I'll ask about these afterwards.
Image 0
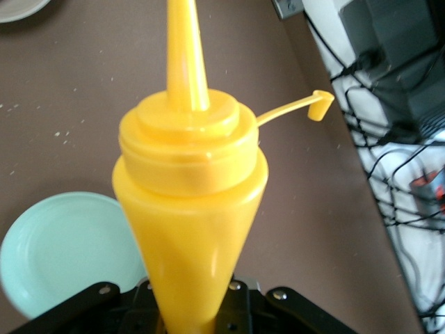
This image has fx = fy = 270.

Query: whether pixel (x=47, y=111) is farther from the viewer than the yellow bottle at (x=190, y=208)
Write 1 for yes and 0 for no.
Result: 1
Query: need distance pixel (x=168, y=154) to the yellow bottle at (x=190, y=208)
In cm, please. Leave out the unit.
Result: 1.4
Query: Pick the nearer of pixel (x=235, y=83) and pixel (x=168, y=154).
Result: pixel (x=168, y=154)
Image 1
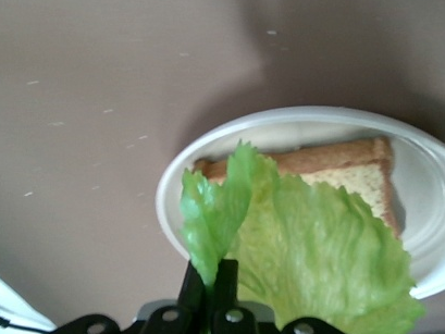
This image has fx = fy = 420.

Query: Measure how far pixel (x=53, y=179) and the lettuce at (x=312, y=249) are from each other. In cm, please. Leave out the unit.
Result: 22.7
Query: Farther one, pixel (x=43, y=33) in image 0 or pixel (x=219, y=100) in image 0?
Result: pixel (x=43, y=33) in image 0
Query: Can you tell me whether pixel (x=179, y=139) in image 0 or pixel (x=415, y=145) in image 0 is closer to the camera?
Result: pixel (x=179, y=139) in image 0
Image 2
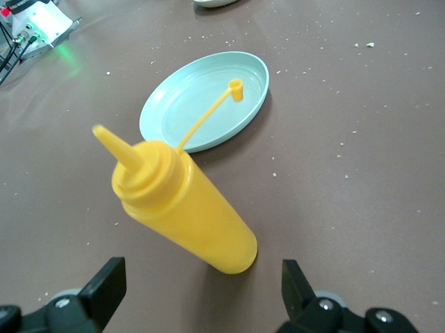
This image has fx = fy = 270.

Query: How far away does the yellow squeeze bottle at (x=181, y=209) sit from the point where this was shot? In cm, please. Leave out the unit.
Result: 14.3
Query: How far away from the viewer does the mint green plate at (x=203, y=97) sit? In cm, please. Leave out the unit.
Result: 41.5
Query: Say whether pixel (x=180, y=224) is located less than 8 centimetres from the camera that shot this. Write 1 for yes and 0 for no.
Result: 0
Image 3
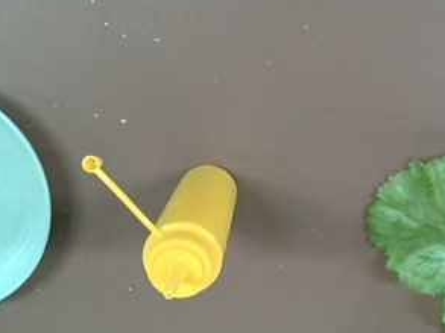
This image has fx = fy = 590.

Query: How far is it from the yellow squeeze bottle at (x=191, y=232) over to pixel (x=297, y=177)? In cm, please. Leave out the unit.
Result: 15.2
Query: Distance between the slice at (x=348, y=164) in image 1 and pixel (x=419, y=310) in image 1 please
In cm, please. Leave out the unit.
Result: 7.7
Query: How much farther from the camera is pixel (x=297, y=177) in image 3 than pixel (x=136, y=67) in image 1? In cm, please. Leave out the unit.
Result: 25.5
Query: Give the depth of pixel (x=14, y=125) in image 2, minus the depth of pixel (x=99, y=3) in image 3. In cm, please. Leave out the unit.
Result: 17.0
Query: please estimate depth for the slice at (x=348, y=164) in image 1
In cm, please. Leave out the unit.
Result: 22.1
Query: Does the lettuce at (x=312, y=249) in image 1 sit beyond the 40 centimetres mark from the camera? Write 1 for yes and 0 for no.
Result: 0
